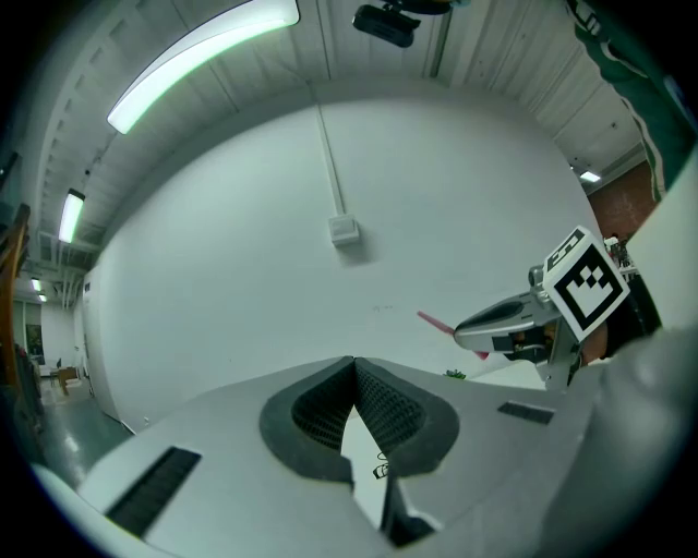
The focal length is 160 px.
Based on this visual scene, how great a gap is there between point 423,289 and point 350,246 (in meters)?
0.27

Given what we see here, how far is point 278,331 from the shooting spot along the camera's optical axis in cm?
51.6

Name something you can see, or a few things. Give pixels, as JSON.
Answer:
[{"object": "pencil", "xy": [434, 322]}]

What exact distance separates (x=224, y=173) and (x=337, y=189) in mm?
644

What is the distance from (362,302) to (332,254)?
0.19 metres

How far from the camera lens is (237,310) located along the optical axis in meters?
0.54

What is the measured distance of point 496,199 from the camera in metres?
0.53

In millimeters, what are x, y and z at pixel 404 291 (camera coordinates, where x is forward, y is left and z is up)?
(508, -165, -49)

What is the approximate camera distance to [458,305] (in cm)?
48.8

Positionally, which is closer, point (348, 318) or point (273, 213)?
point (348, 318)

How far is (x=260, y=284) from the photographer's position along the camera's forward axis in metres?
0.55

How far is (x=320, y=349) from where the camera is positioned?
498mm

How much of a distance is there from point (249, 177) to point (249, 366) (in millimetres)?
805

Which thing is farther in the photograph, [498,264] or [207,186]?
[207,186]

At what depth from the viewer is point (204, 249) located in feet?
1.93

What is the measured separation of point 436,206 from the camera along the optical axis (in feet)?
1.78

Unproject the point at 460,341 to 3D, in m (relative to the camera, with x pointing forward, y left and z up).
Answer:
(0.184, -0.141, -0.085)

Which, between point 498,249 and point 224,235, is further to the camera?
point 224,235
